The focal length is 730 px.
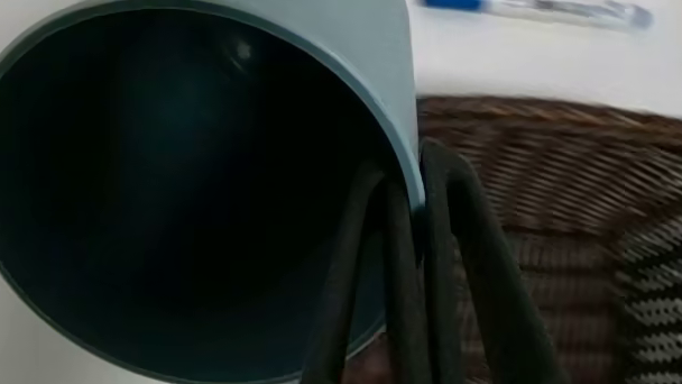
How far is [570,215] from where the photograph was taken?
439mm

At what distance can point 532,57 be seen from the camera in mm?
484

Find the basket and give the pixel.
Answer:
(629, 163)

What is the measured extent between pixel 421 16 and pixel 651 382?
26.2 cm

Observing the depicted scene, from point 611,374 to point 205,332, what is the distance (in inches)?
13.78

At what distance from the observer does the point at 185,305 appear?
0.477 feet

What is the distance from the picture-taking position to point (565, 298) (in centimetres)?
43.5

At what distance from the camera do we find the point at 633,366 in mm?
420

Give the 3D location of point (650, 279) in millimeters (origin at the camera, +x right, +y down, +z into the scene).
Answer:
(179, 50, 420)

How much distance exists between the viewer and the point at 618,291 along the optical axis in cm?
43.9

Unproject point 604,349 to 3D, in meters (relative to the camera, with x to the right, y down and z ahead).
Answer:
(0.156, 0.094, 0.430)

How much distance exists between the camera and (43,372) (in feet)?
1.236

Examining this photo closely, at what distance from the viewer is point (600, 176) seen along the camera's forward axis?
1.346 ft
